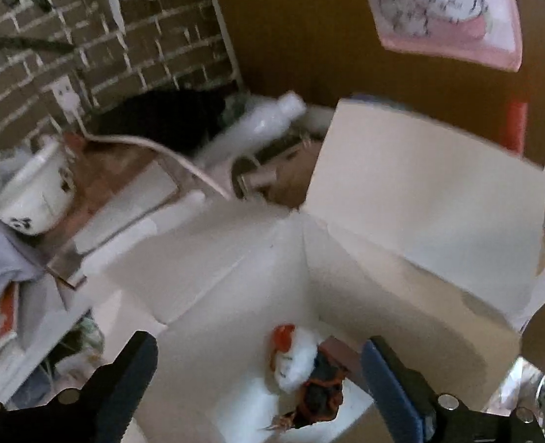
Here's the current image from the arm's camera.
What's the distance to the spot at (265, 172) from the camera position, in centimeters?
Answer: Roughly 34.7 cm.
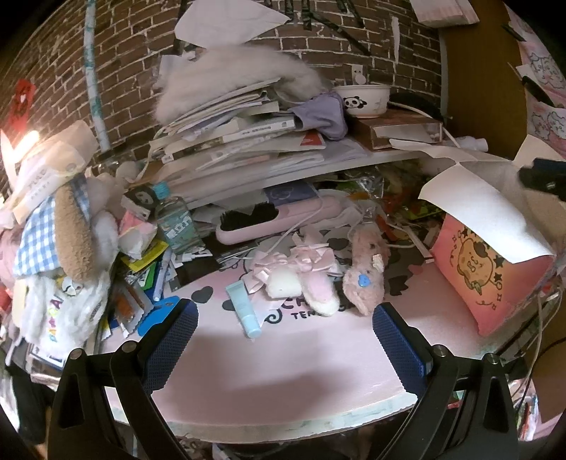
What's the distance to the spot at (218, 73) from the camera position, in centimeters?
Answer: Roughly 33.2 cm.
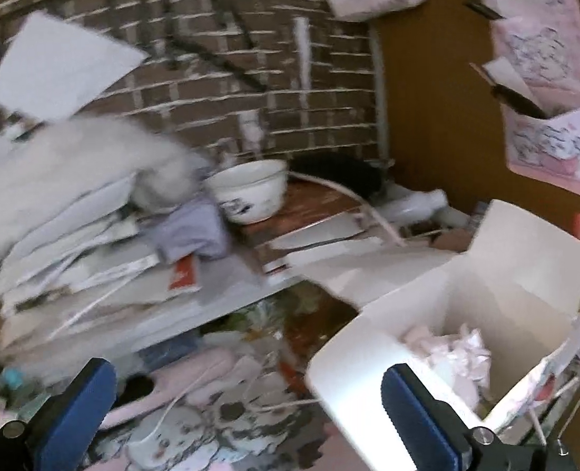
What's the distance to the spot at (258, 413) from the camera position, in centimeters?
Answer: Roughly 32.2 cm.
